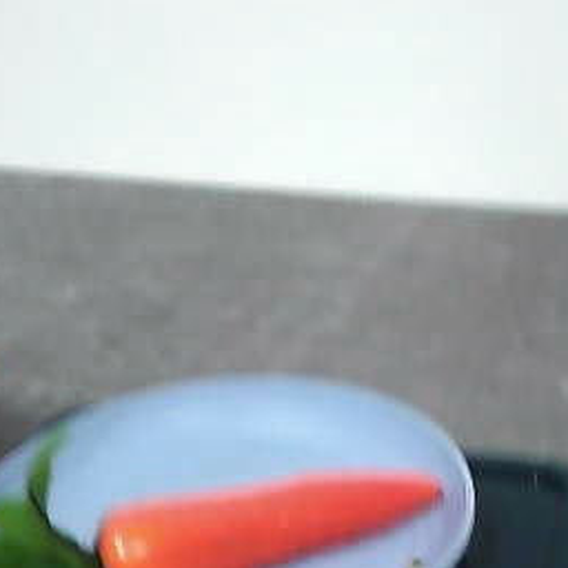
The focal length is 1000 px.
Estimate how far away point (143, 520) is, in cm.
35.8
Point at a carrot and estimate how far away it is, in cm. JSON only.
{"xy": [167, 549], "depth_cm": 35.4}
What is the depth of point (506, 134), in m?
0.740
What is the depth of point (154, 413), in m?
0.461
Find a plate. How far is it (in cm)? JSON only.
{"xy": [247, 427], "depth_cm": 47.1}
